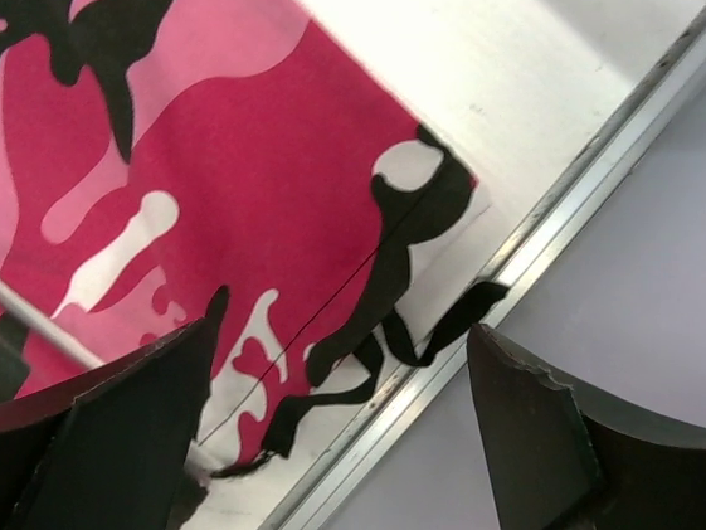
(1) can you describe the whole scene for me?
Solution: a piece of camouflage-patterned fabric lies on a pale, flat surface, with some dark strips near its lower corner. a shiny metal edge runs diagonally past it, with a plain greyish area beyond. two dark gripper fingers poke in from the bottom left and bottom right.
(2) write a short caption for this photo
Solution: camo fabric between gripper fingers
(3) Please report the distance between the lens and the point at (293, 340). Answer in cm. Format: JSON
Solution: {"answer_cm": 23.1}
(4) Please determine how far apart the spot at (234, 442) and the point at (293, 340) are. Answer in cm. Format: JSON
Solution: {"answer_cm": 6.0}
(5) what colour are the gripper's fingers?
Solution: black or very dark grey
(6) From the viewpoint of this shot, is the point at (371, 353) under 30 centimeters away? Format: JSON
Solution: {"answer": true}
